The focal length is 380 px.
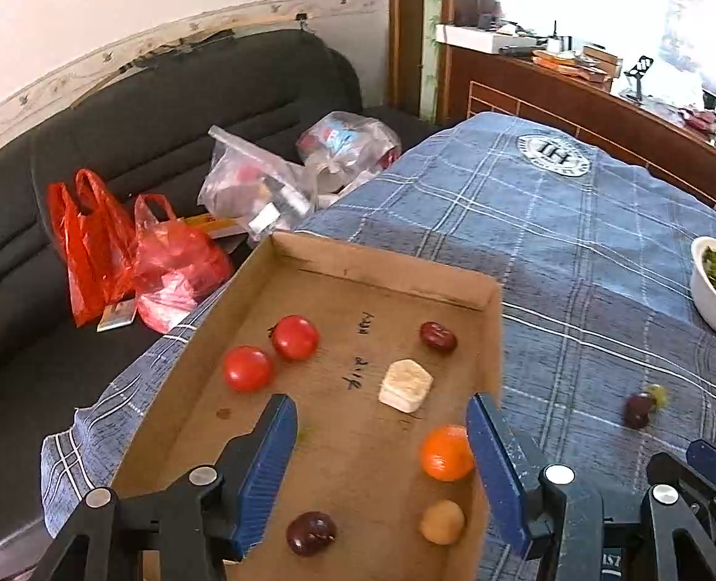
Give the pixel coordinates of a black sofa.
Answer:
(31, 208)

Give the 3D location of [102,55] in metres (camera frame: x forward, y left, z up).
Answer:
(0.793, 0.793, 0.720)

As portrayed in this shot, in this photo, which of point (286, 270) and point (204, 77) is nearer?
point (286, 270)

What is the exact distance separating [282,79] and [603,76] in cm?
91.2

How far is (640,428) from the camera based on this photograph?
0.734ft

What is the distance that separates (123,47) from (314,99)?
2.183ft

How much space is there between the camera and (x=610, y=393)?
0.255m

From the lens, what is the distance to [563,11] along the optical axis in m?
0.798

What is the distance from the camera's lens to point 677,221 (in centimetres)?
42.6

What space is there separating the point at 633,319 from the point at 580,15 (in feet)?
3.457

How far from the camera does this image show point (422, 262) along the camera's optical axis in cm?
30.9

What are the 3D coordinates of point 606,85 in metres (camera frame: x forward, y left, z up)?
(0.697, -0.612, 0.526)

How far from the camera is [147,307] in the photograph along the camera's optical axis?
2.197 feet

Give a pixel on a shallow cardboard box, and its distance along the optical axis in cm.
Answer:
(338, 263), 33.4 cm

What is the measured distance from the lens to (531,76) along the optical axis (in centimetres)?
80.5

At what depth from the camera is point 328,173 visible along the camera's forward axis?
93.0 centimetres

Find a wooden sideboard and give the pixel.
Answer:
(615, 103)

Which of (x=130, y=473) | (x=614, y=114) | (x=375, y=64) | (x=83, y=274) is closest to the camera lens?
(x=130, y=473)

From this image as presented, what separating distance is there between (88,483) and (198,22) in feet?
4.259

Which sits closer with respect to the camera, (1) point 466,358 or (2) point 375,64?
(1) point 466,358
